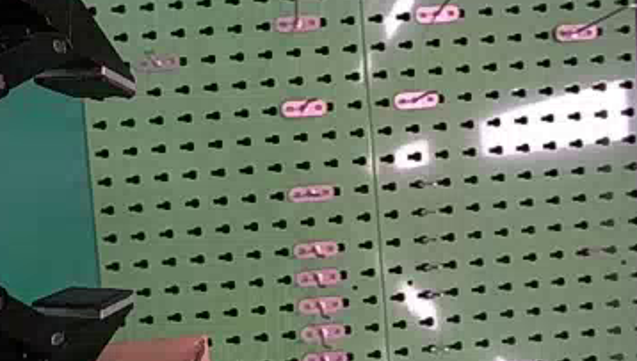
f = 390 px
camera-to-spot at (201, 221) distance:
74.8 cm
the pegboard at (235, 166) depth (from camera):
75.5 cm
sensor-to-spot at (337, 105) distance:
77.2 cm
